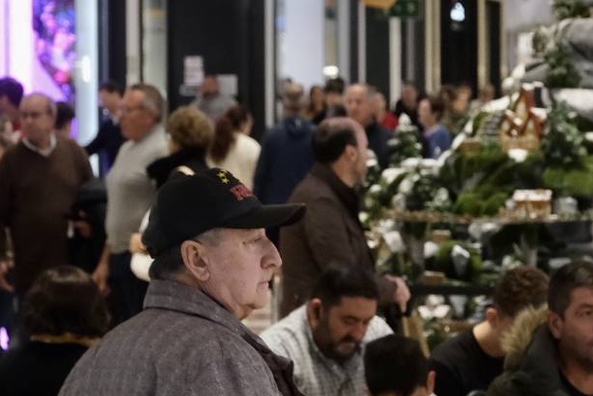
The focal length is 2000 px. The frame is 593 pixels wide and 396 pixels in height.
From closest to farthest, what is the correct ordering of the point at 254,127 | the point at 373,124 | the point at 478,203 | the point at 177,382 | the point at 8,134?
the point at 177,382 < the point at 478,203 < the point at 8,134 < the point at 373,124 < the point at 254,127

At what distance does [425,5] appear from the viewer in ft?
90.2

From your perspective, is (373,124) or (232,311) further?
(373,124)

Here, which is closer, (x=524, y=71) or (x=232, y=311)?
(x=232, y=311)

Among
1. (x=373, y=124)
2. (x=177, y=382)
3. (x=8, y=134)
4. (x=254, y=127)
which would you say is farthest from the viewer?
(x=254, y=127)

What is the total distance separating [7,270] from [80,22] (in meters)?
7.87

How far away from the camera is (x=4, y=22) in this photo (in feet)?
53.8

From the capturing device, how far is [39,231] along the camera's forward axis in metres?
9.79

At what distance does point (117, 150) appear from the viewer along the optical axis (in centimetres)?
1349

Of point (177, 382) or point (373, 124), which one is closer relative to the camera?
point (177, 382)

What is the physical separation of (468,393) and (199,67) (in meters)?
14.7

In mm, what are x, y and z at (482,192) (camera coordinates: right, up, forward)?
(863, 26, 9367)

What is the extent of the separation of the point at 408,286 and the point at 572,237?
117cm

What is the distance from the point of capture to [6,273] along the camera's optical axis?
9.84m

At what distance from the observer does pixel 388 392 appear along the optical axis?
4.92 metres

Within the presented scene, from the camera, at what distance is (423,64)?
28286 mm

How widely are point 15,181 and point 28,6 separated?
281 inches

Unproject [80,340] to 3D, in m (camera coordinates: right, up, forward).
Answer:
(-0.55, -0.36, 5.06)

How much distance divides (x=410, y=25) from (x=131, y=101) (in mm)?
18126

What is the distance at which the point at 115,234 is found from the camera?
9803 mm

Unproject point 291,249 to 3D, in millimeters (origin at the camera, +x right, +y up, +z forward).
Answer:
(-20, -197, 7669)

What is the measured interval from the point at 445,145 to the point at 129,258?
858 centimetres

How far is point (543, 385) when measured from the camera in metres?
4.97
